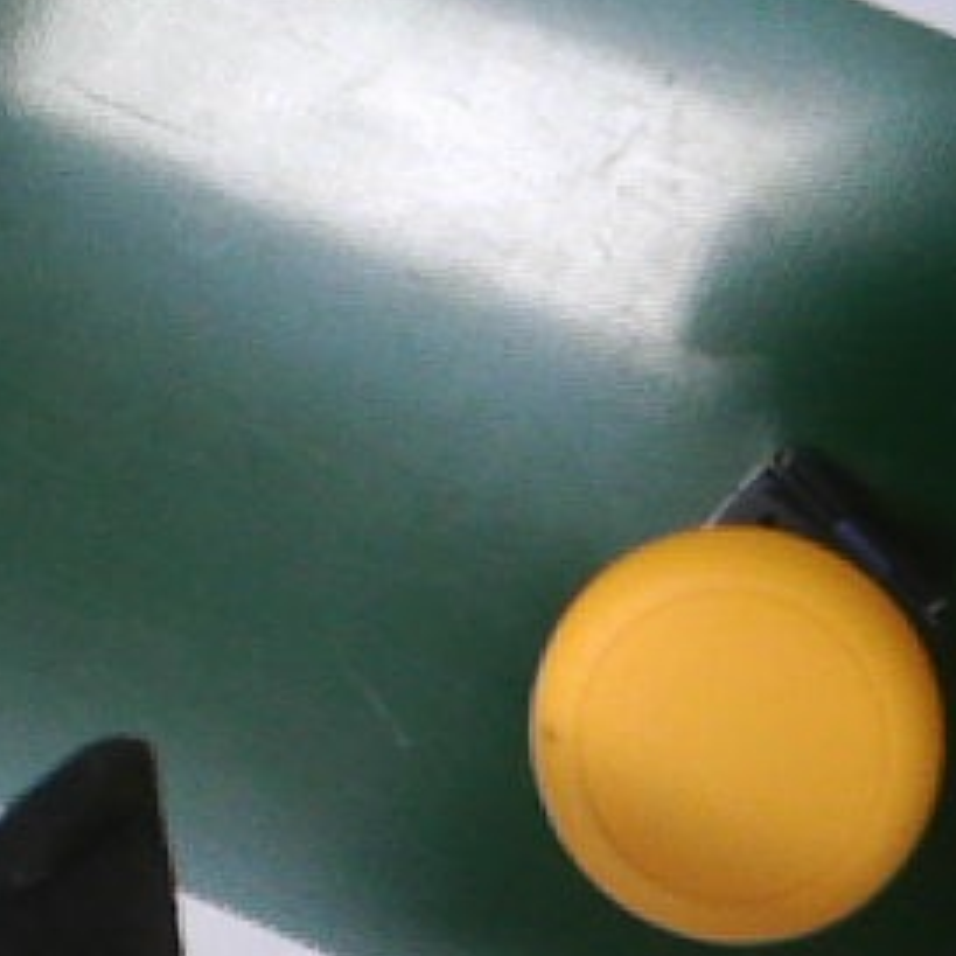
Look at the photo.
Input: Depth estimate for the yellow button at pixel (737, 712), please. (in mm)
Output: around 140mm
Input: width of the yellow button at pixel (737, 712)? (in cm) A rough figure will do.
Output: around 3cm
